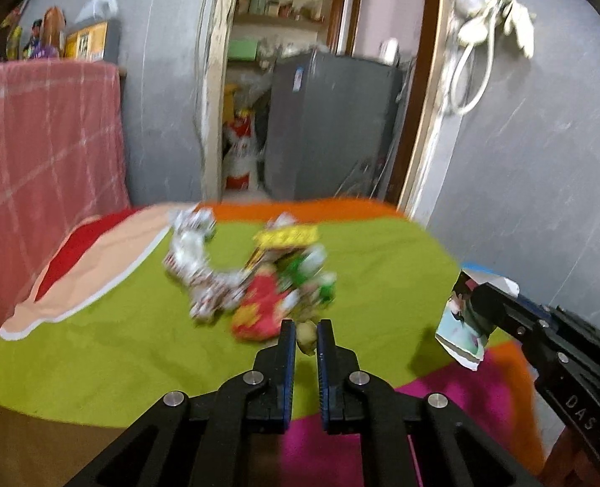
**Question:** What's the distance from my viewpoint to the spot at (383, 168)?
A) 5.042 metres B) 1.098 metres C) 2.353 metres
**Answer:** B)

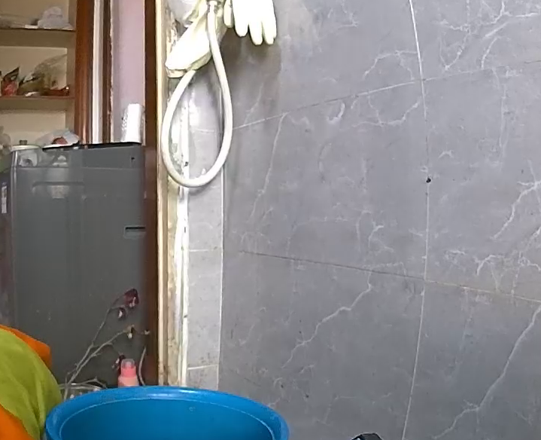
**Question:** What's the distance from my viewpoint to the spot at (360, 252)?
A) 1.310 metres B) 0.779 metres
**Answer:** B)

